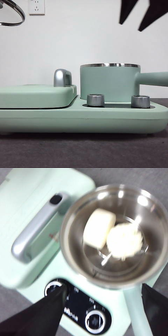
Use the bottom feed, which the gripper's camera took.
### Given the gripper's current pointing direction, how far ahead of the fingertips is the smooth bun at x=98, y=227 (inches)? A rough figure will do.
5in.

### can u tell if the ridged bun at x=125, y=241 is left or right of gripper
Right, as far as I can tell.

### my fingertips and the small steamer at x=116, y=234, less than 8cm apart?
no

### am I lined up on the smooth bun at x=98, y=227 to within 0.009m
no

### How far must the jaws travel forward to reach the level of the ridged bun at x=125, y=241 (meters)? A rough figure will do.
0.11m or so.

